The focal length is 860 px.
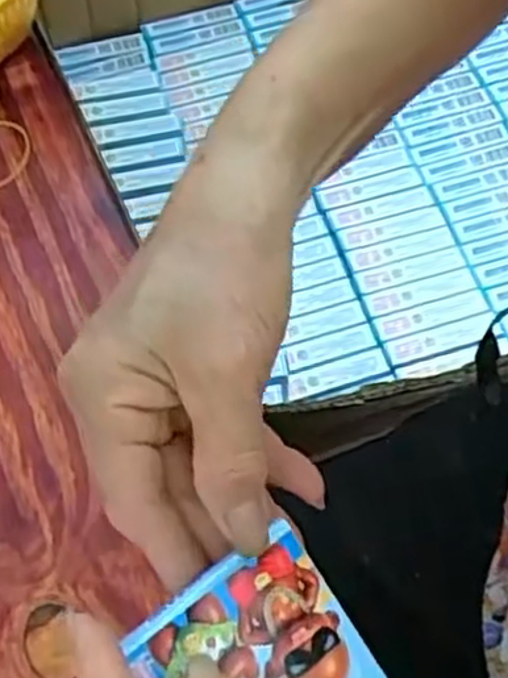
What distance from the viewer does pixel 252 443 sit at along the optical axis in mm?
257

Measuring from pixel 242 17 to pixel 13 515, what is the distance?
584 millimetres

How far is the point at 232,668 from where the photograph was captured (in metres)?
0.256

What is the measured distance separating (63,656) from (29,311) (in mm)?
154

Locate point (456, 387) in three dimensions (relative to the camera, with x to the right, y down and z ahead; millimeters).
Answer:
(119, 28, 510)

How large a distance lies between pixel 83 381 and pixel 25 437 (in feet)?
0.464

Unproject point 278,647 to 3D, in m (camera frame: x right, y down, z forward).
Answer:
(0.007, 0.092, 0.262)

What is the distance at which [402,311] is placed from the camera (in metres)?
0.666

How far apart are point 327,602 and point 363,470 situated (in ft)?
0.816

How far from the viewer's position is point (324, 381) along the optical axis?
0.641 meters

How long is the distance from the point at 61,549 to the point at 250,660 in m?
0.126

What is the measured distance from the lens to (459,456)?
0.522 m

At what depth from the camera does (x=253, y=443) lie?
0.257 meters

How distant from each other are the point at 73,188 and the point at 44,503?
16.3 cm

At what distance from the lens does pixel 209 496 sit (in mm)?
262

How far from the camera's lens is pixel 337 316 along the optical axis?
0.663 meters

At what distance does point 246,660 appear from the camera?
0.259 m

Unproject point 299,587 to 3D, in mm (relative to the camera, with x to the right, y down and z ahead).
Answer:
(14, 76, 269)
